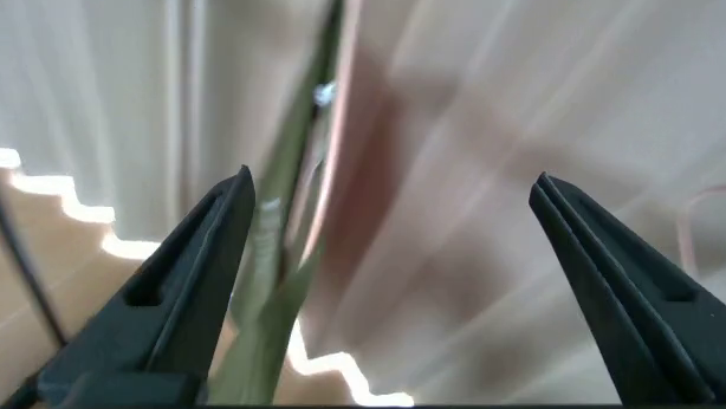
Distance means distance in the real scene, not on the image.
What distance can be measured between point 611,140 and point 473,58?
0.541ft

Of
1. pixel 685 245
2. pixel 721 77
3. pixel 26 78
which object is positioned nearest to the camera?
pixel 721 77

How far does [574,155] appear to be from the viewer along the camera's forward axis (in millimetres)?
411

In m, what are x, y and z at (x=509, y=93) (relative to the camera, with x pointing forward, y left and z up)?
(0.392, -0.150, 0.113)

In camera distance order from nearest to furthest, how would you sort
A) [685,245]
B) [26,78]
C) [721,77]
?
[721,77] < [685,245] < [26,78]

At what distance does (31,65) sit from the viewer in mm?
597

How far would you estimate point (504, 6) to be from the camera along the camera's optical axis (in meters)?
0.341

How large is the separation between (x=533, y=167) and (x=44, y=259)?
1103 millimetres

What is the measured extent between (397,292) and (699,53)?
52.2cm

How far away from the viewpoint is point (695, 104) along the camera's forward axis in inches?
13.34

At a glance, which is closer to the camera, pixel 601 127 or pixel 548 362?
pixel 601 127

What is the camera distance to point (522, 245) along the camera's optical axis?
20.72 inches

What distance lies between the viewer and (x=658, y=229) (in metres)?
0.442

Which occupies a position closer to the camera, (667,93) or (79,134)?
(667,93)

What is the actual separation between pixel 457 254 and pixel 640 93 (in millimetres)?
314

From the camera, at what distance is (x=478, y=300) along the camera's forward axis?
638 millimetres

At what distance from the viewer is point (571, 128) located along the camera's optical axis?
39.3 centimetres

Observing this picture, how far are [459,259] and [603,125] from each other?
278 mm

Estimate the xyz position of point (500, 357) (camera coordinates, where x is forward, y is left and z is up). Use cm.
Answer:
(72.5, -26.2, -29.2)

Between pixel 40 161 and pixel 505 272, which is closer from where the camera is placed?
pixel 505 272

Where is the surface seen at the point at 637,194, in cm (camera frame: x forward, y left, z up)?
(41.9, -30.5, 1.1)

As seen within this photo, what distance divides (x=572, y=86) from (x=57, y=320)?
1095mm

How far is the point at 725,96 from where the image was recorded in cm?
32.7
